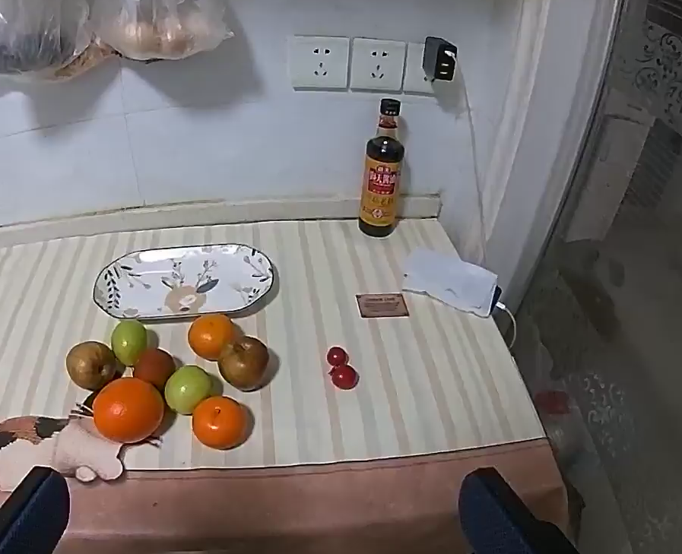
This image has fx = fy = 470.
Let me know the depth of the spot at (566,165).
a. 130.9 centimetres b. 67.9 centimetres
b

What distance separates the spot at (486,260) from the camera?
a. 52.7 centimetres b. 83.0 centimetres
b

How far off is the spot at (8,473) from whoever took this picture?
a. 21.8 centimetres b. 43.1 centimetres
b

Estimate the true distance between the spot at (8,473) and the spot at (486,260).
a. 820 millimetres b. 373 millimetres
a

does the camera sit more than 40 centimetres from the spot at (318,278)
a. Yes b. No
a

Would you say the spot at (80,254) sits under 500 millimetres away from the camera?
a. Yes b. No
b

